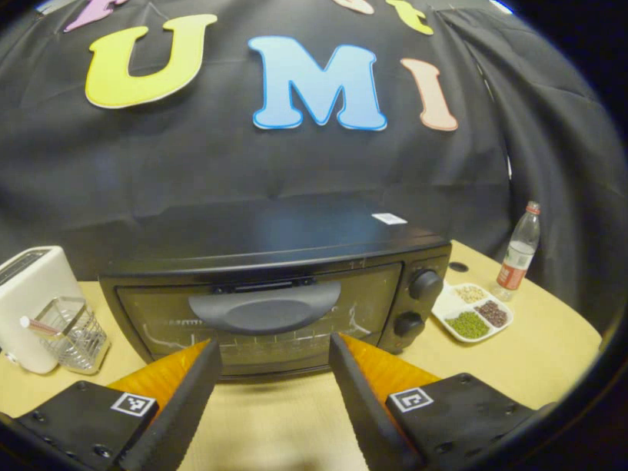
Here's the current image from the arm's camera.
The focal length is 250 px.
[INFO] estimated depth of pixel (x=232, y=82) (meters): 0.457
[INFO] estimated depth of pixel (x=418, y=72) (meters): 0.625
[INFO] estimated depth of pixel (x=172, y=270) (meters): 0.152
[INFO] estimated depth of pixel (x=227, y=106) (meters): 0.472
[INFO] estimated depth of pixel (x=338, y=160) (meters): 0.606
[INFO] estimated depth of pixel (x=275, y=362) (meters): 0.215
